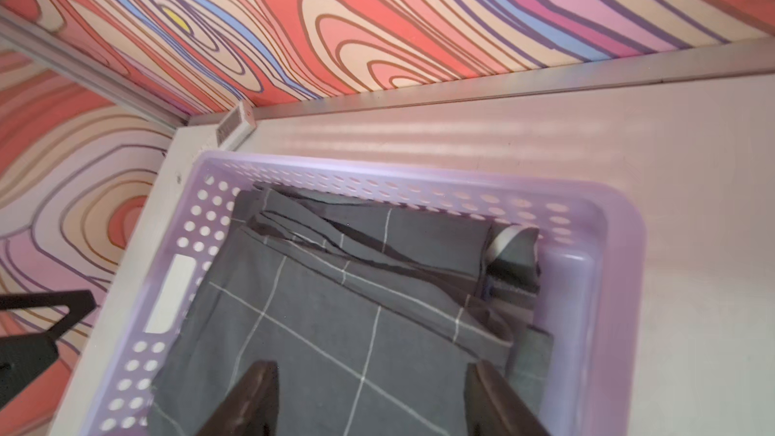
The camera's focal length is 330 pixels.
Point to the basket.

(603,307)

